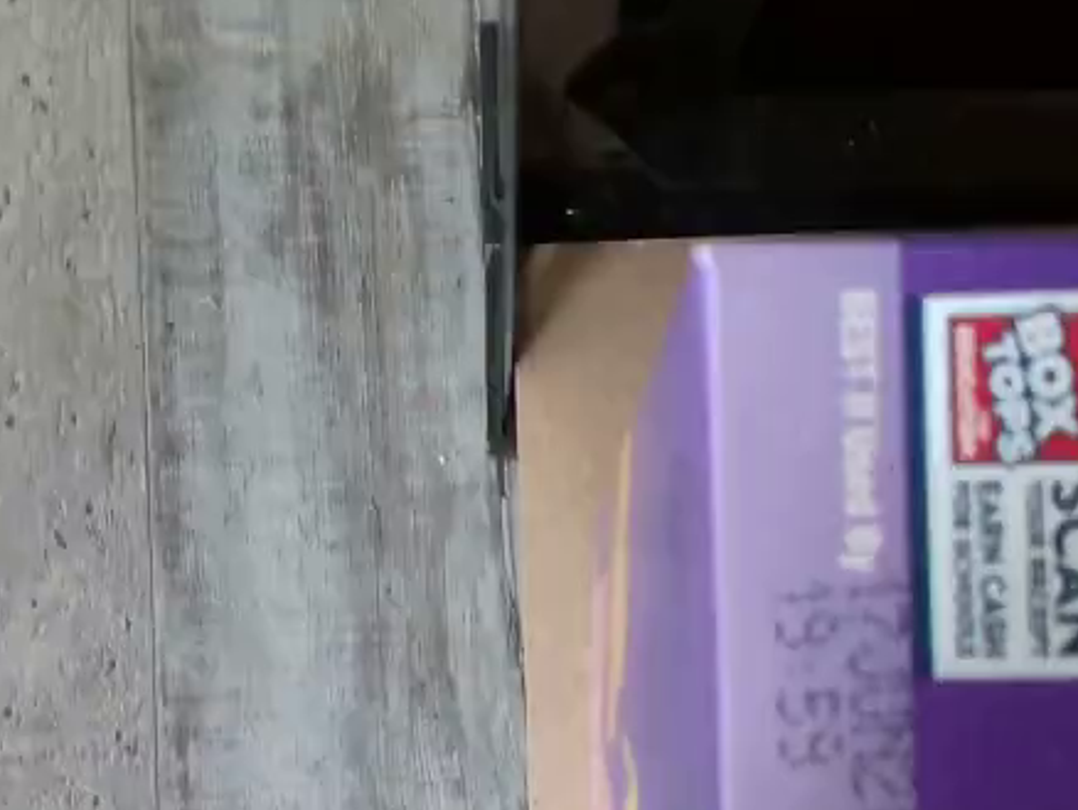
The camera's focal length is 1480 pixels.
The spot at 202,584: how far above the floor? 0 millimeters.
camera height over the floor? 370 millimeters.
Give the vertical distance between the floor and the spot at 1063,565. 278 millimeters.
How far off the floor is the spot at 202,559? 0 millimeters.
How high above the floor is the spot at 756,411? 276 millimeters.
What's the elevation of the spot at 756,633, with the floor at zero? 275 millimeters.
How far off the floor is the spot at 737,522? 275 millimeters.
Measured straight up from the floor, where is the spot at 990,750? 277 millimeters.
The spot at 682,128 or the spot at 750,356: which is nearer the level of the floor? The spot at 682,128.
